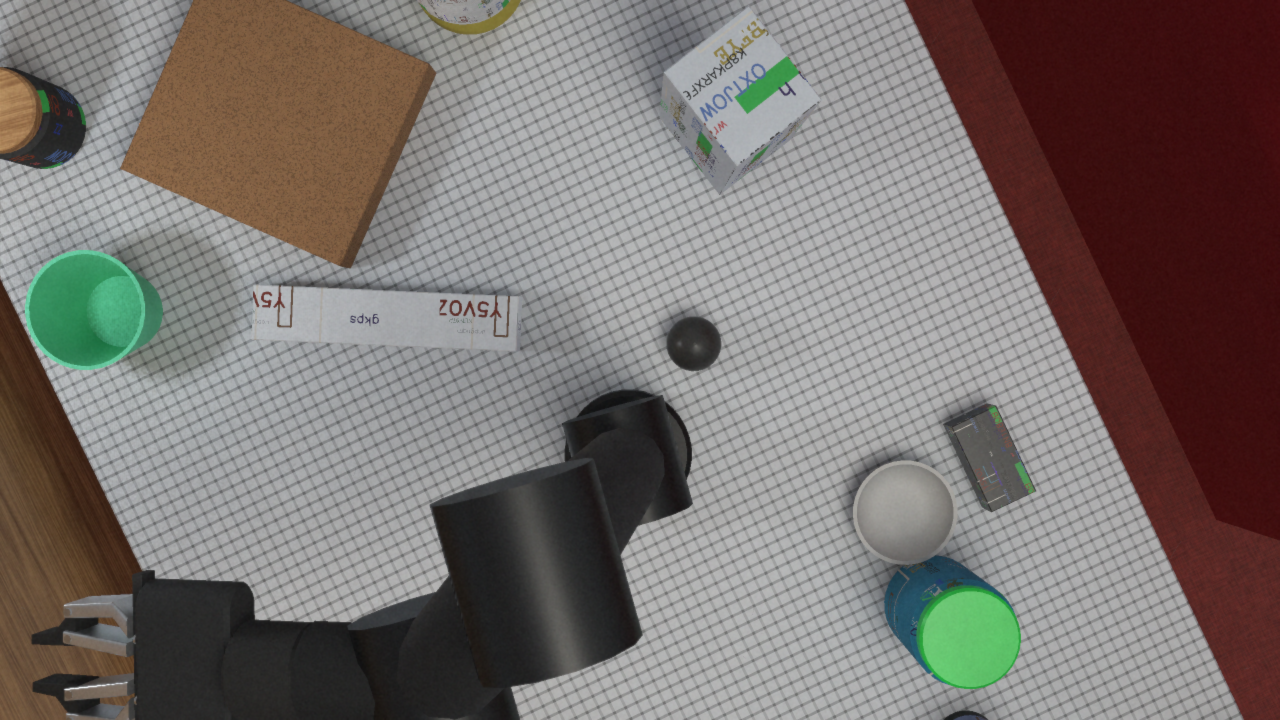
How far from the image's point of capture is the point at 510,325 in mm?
1139

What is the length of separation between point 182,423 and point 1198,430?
3.898ft

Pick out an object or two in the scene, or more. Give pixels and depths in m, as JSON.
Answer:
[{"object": "bowl", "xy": [905, 512], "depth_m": 1.173}]

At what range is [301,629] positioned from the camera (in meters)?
0.802

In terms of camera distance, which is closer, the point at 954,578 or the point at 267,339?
the point at 954,578

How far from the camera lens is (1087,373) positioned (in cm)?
185.8

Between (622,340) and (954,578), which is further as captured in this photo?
(622,340)

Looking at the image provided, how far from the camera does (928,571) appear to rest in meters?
1.113

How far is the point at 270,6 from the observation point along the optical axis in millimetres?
1126

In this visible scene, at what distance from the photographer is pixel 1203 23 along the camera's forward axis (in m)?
1.275

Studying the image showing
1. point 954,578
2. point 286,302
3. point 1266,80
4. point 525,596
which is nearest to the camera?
point 525,596

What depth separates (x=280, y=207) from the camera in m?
1.129

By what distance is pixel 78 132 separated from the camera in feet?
3.774

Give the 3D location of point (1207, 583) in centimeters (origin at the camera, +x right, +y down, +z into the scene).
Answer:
(71.1, 28.0, 186.4)

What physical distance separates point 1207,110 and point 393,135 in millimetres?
736

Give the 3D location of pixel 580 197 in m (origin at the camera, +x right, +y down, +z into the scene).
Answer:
(-0.047, -0.128, 1.172)

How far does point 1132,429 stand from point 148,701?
1372mm

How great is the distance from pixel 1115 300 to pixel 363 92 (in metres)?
1.084
